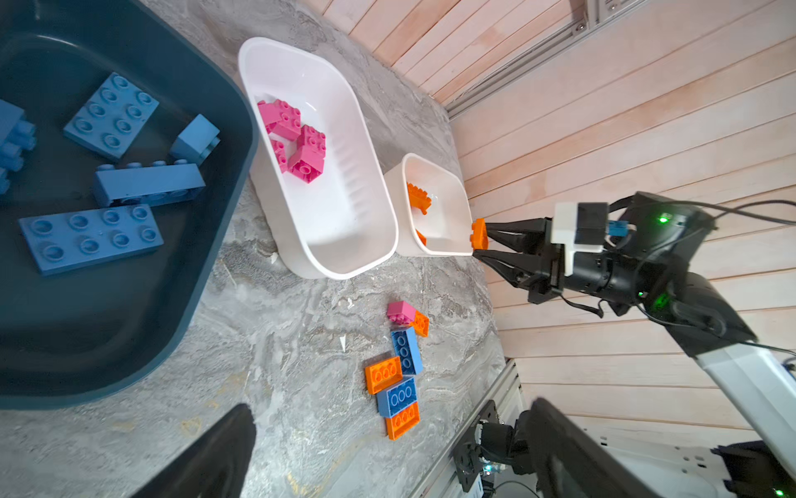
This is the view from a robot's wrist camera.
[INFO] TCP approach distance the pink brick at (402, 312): 11.0 in
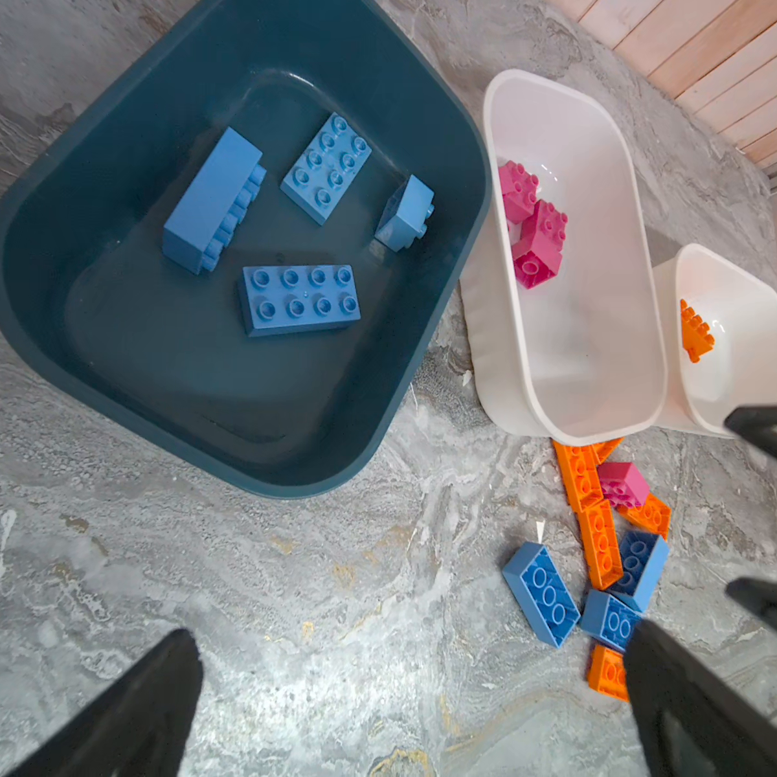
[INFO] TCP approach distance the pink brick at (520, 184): 12.4 in
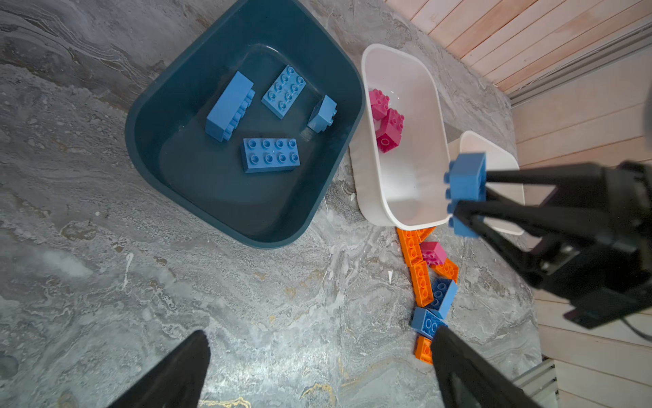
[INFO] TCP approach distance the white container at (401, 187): 12.1 in
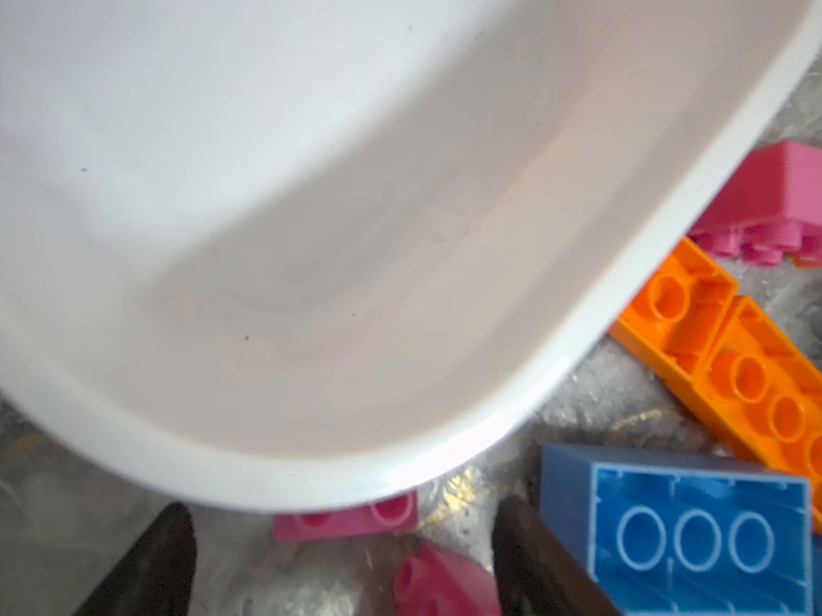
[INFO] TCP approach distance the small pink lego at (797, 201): 2.0 in
